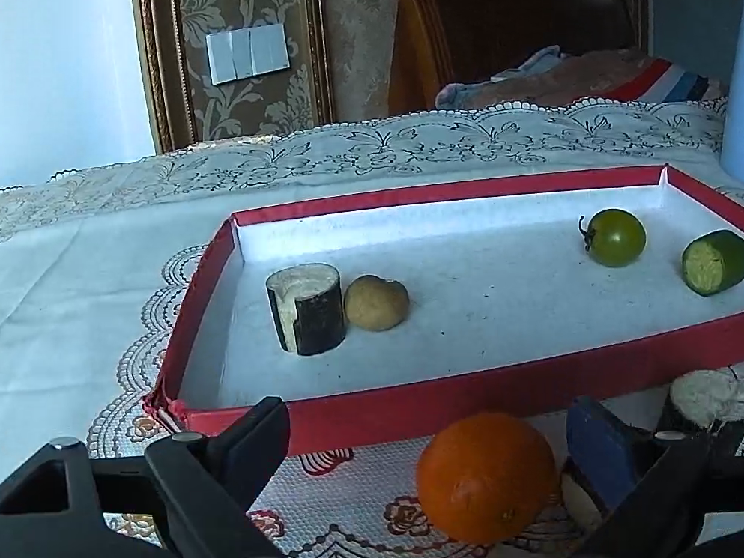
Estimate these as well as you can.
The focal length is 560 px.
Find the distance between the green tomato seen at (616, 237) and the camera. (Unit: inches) The distance from the camera to the green tomato seen at (616, 237) is 12 inches.
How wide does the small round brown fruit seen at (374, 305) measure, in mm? The real-world width of the small round brown fruit seen at (374, 305) is close to 31 millimeters.
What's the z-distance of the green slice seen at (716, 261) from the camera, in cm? The green slice seen at (716, 261) has a depth from the camera of 27 centimeters.
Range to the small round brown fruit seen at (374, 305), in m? From where the picture was taken, the small round brown fruit seen at (374, 305) is about 0.26 meters away.
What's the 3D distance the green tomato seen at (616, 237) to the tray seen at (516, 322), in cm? The green tomato seen at (616, 237) and the tray seen at (516, 322) are 8 centimeters apart.
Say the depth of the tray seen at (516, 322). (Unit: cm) The tray seen at (516, 322) is at a depth of 27 centimeters.
